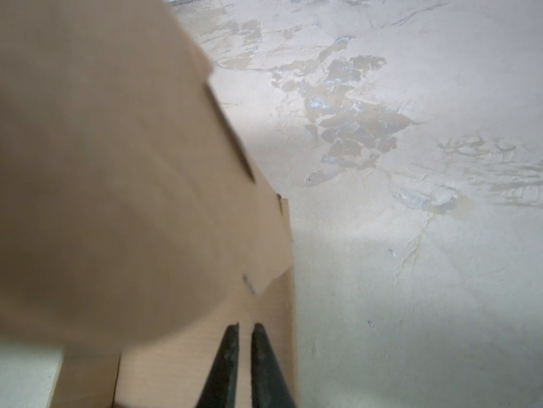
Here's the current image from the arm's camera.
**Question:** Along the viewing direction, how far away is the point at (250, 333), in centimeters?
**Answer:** It's 18.8 centimeters away.

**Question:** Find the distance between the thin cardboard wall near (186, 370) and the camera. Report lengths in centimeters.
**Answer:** 18.3 centimeters or so.

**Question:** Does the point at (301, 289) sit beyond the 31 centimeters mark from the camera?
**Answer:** No.

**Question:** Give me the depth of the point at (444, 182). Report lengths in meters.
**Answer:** Roughly 0.223 meters from the viewpoint.

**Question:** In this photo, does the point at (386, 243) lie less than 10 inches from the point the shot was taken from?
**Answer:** Yes.

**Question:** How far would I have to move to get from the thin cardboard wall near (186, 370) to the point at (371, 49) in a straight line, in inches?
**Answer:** About 14.2 inches, straight-line.

